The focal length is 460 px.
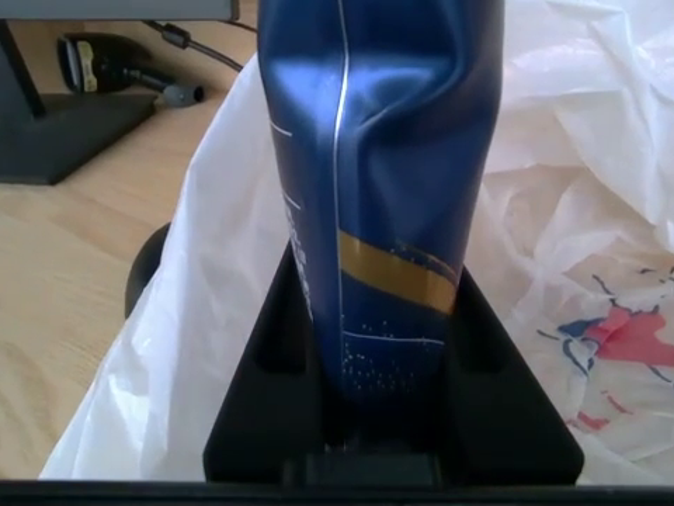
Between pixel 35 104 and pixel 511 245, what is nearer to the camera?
pixel 511 245

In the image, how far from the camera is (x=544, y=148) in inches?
8.54

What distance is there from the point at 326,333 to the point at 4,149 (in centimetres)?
41.5

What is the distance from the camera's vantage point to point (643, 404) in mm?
175

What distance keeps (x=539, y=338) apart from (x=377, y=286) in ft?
0.54

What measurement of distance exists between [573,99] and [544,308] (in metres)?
0.09

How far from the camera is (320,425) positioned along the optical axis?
0.07 meters

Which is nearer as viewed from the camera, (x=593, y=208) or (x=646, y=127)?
(x=646, y=127)

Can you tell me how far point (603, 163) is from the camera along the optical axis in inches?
7.91

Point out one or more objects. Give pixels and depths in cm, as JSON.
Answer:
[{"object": "crumpled white bag", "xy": [629, 239], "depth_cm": 22.2}, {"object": "blue pouch", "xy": [377, 183], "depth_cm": 5.5}]

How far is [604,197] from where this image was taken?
0.22 metres

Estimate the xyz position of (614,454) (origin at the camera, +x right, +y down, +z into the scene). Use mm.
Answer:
(94, 68, 159)

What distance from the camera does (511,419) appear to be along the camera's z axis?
2.78 inches

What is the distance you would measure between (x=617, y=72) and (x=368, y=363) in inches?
6.51

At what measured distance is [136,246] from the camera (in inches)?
10.80

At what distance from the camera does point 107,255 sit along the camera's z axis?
0.882 feet

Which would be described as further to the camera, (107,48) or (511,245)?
(107,48)

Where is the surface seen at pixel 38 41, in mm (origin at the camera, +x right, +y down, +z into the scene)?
(-304, -216, 471)
